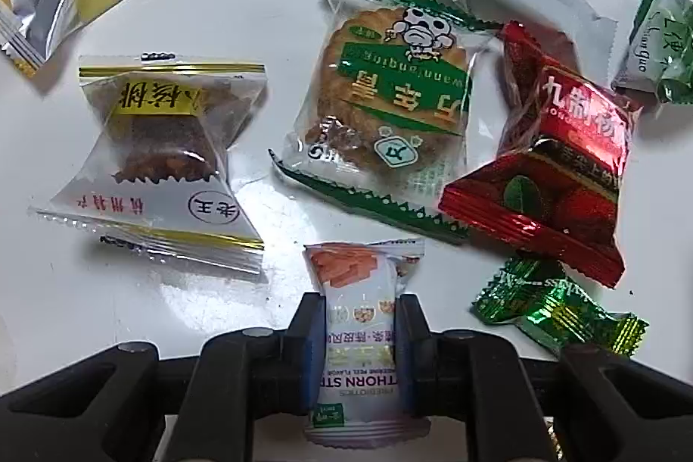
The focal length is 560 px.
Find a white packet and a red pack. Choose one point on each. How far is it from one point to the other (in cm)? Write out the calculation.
White packet: pixel (361, 408), depth ≈ 12.2 cm
Red pack: pixel (546, 196), depth ≈ 16.4 cm
Difference across the image ≈ 7.3 cm
Depth difference = 16.4 − 12.2 = 4.2 cm
Straight-line distance = √(difference across the image² + depth difference²) = √(7.3² + 4.2²) = 8.4 cm
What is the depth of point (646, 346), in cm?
18.2
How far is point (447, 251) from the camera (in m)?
0.183
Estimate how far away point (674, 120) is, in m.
0.216
